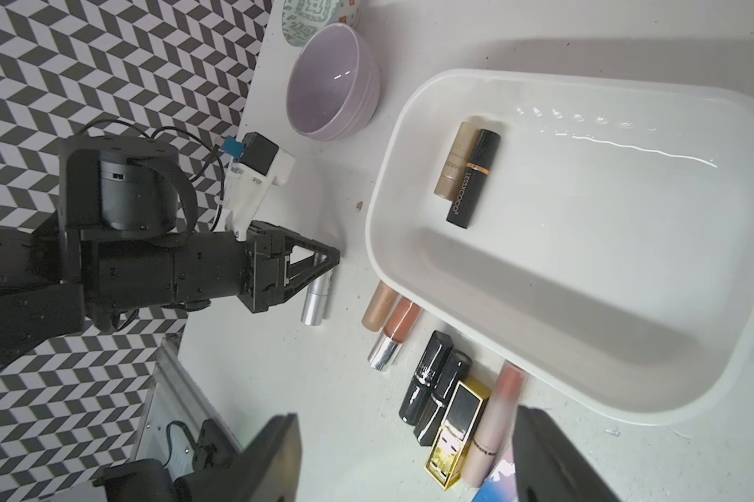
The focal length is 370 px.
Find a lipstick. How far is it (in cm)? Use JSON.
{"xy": [427, 372], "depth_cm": 30.4}
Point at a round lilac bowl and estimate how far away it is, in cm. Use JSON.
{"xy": [335, 80], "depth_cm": 44.4}
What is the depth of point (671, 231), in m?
0.23
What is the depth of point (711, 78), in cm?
23.2
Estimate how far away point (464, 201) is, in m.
0.31
